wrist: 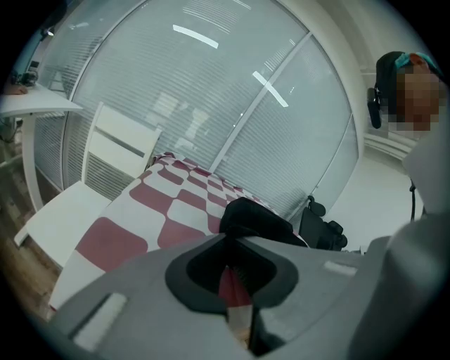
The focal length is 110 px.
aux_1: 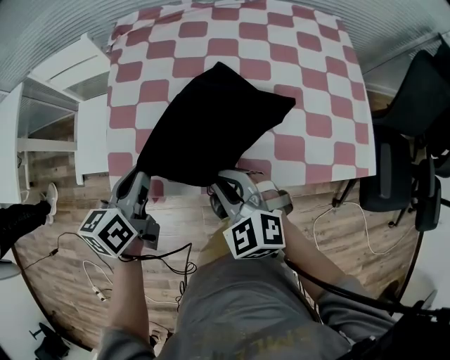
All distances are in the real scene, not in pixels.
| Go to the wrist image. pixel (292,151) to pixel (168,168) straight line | 0.82 meters |
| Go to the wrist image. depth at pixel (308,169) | 0.84 meters |
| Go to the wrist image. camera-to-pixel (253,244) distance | 0.08 meters |
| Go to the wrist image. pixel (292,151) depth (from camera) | 0.72 meters |
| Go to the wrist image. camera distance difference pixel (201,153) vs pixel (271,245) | 0.50 meters |
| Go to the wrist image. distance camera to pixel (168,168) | 0.37 meters |
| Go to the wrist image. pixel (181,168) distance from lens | 0.43 meters |
